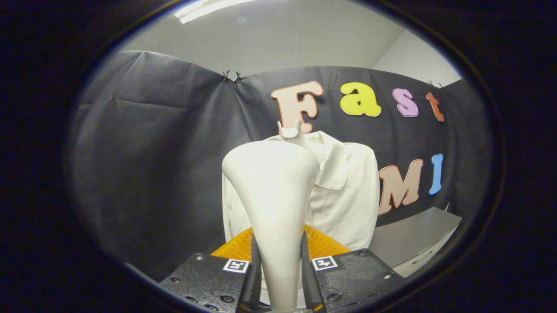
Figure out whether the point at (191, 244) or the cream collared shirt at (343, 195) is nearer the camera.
the cream collared shirt at (343, 195)
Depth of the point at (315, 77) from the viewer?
650 millimeters
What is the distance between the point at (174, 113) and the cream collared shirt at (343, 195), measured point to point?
631 millimeters
